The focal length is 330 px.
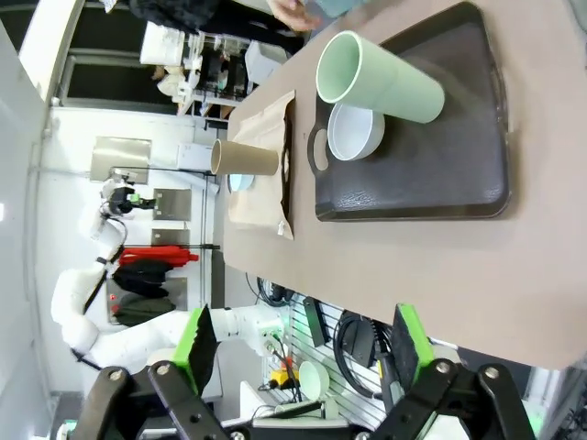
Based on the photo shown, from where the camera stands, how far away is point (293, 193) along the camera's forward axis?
77.1cm

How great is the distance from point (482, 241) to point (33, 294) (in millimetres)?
4628

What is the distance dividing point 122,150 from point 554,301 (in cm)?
448.3

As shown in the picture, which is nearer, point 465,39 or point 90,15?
point 465,39

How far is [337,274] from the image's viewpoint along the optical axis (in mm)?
620

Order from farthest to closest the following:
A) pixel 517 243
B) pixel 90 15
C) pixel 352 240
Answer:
pixel 90 15, pixel 352 240, pixel 517 243

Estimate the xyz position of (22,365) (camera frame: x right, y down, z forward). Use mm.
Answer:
(-3104, 1540, 2633)

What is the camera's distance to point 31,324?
308.6 cm

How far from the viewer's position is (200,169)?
13.955 ft

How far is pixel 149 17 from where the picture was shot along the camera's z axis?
6.165ft

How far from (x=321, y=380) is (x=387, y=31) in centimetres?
83.1

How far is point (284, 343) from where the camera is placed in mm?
1074

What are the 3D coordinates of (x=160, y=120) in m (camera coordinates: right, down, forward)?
(-1.807, -1.476, 4.047)

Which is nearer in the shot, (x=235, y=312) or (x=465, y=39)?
(x=465, y=39)

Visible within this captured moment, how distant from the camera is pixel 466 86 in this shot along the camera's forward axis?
14.30 inches

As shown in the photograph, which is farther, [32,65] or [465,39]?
[32,65]

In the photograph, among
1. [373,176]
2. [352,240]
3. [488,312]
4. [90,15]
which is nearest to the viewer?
[488,312]

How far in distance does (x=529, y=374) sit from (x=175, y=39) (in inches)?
142.06

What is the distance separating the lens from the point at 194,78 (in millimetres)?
2864

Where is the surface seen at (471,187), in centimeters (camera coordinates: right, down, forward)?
(21.9, -5.3, 36.9)

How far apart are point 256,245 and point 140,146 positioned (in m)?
3.698

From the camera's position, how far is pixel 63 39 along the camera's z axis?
10.328 ft

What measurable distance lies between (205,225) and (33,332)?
2819 millimetres
